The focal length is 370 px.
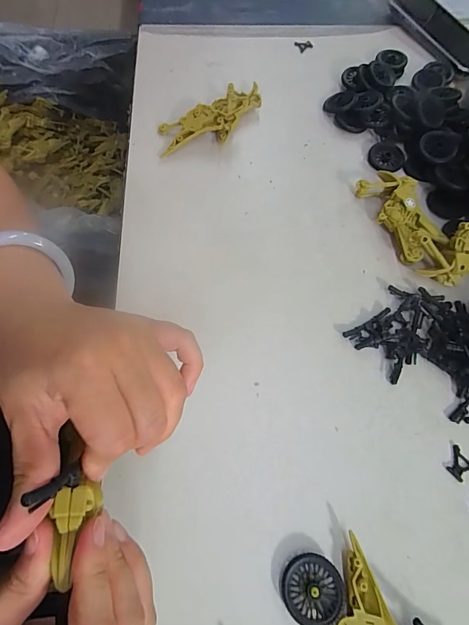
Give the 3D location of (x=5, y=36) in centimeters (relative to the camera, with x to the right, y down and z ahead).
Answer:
(-38.6, -46.7, 57.2)

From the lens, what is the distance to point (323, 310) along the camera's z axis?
33.0 centimetres

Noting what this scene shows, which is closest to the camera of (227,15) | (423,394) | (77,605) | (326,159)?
(77,605)

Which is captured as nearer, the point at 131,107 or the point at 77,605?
the point at 77,605

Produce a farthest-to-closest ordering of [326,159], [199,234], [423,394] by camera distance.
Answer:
[326,159] > [199,234] > [423,394]

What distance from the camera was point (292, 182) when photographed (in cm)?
38.2

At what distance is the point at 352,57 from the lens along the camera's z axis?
0.461 metres

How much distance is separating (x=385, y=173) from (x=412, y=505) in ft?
0.952

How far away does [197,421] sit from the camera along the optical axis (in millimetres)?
289

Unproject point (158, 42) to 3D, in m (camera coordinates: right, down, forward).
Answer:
(-0.099, -0.353, 0.452)

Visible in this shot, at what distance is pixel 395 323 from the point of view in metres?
0.326

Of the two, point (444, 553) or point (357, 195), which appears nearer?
point (444, 553)

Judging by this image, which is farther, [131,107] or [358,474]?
[131,107]

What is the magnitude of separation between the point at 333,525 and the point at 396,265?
0.731 feet

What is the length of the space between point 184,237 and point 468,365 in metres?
0.258

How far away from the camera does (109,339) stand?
0.162m

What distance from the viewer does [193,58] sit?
44.6 centimetres

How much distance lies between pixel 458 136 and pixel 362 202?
118mm

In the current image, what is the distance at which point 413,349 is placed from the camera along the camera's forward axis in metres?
0.319

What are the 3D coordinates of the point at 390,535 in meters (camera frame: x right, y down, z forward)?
(0.106, 0.152, 0.272)

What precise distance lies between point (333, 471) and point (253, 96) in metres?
0.386

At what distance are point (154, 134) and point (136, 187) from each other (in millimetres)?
77

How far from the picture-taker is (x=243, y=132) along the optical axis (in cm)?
41.0
